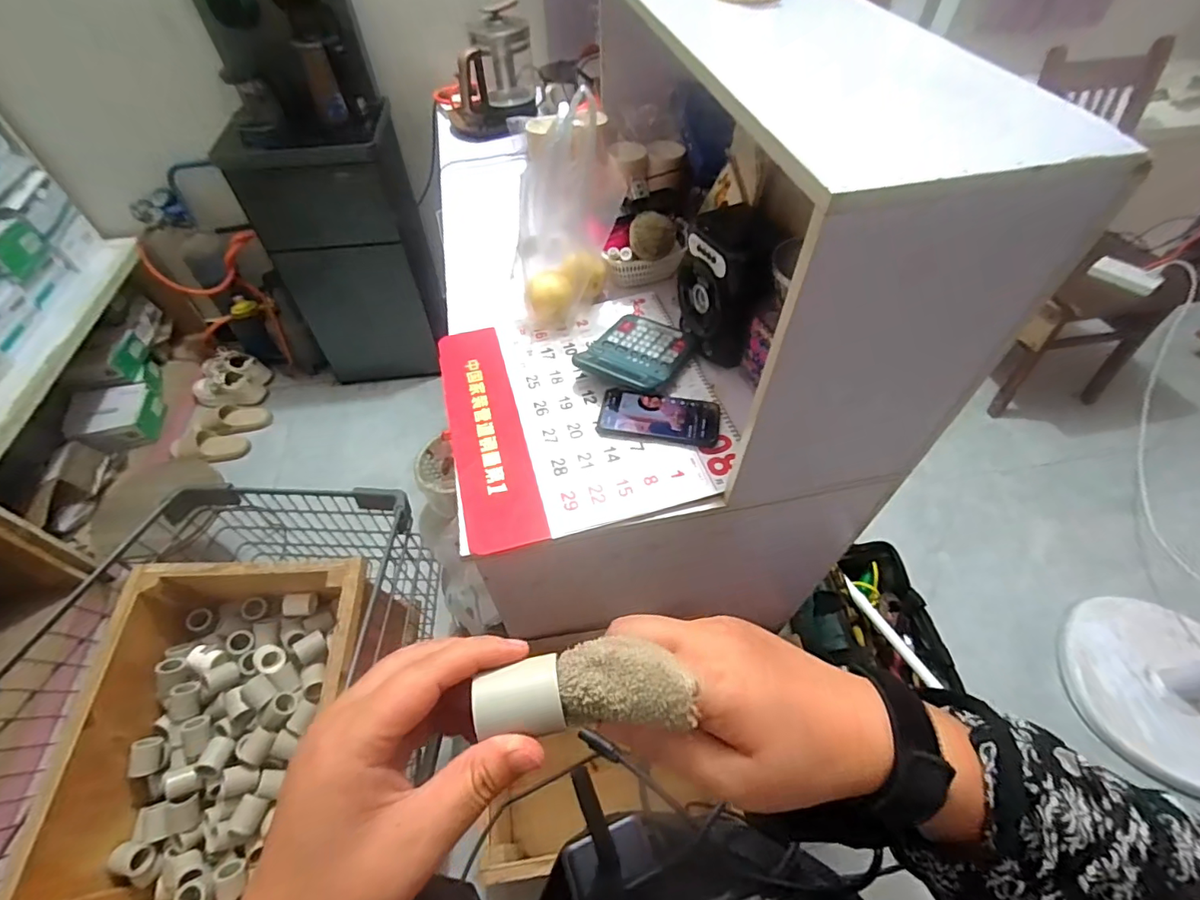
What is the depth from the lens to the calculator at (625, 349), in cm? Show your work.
Edges: (572, 360), (693, 343)
Real size parallel to the image plane ~ 18.8 cm
Size in pixels = sqrt((693 - 572)**2 + (360 - 343)**2) = 122 px
Focal length ~ 520 px
Distance = focal length * real size / size in pixels = 520 * 18.8 / 122 = 80.1 cm
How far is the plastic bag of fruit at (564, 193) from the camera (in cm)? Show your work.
Edges: (575, 93), (567, 324)
Real size parallel to the image plane ~ 35.5 cm
Size in pixels = sqrt((575 - 567)**2 + (324 - 93)**2) = 231 px
Distance = focal length * real size / size in pixels = 520 * 35.5 / 231 = 79.9 cm
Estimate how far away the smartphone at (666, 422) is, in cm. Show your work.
Edges: (600, 410), (720, 428)
Real size parallel to the image plane ~ 17.3 cm
Size in pixels = sqrt((720 - 600)**2 + (428 - 410)**2) = 121 px
Distance = focal length * real size / size in pixels = 520 * 17.3 / 121 = 74.3 cm
